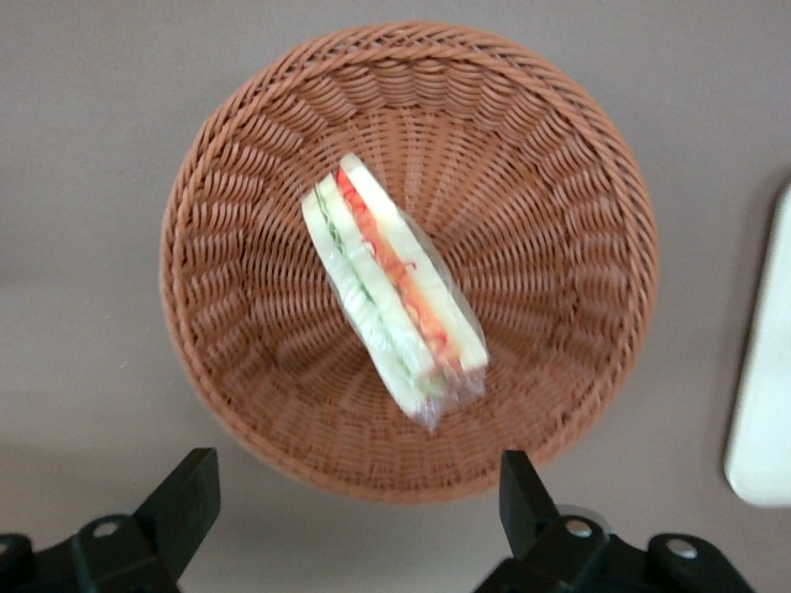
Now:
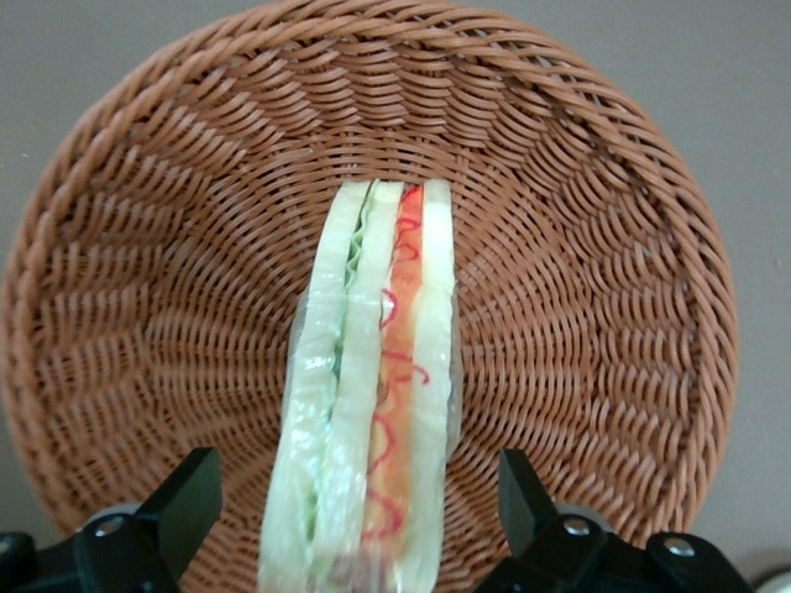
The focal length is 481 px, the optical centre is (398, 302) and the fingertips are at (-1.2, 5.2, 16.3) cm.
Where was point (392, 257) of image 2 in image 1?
[354, 219]
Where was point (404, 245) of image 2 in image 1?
[356, 207]
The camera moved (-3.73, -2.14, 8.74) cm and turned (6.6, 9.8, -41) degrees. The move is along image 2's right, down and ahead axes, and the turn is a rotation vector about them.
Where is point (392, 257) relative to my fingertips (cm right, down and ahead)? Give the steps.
Same point in image 1: (354, 219)
Lens distortion: small
Corrected for the turn = (354, 219) rotated by (-6.6, -9.8, 41) degrees = (325, 233)
Disparity in x = 325 - 392 = -67 px
Pixels from centre = 325 - 398 = -73 px
Depth = (focal length * move right - pixels from centre * move ahead) / disparity = (481 * (-3.73) - (-73) * 8.74) / (-67) = (-1794.13 - (-638.02)) / (-67) = -1156.11 / (-67) = 17.3 cm
Right of the camera = (x - centre x) * depth / focal length = (392 - 398) * 17.3 / 481 = -0.2 cm
Down from the camera = (y - centre y) * depth / focal length = (257 - 302) * 17.3 / 481 = -1.6 cm
Offset = (right, down, depth) - fingertips = (-0.2, -1.6, 17.3) - (-1.2, 5.2, 16.3) = (1.0, -6.8, 1.0) cm
Would the fingertips close on that exact spot? no
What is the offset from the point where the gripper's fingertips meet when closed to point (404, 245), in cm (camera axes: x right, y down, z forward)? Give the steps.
Same point in image 1: (356, 207)
Lens distortion: small
Corrected for the turn = (356, 207) rotated by (-6.6, -9.8, 41) degrees = (334, 226)
Disparity in x = 334 - 404 = -70 px
Pixels from centre = 334 - 398 = -64 px
Depth = (focal length * move right - pixels from centre * move ahead) / disparity = (481 * (-3.73) - (-64) * 8.74) / (-70) = (-1794.13 - (-559.36)) / (-70) = -1234.77 / (-70) = 17.6 cm
Right of the camera = (x - centre x) * depth / focal length = (404 - 398) * 17.6 / 481 = 0.2 cm
Down from the camera = (y - centre y) * depth / focal length = (245 - 302) * 17.6 / 481 = -2.1 cm
Offset = (right, down, depth) - fingertips = (0.2, -2.1, 17.6) - (-1.2, 5.2, 16.3) = (1.4, -7.3, 1.3) cm
Would the fingertips close on that exact spot? no
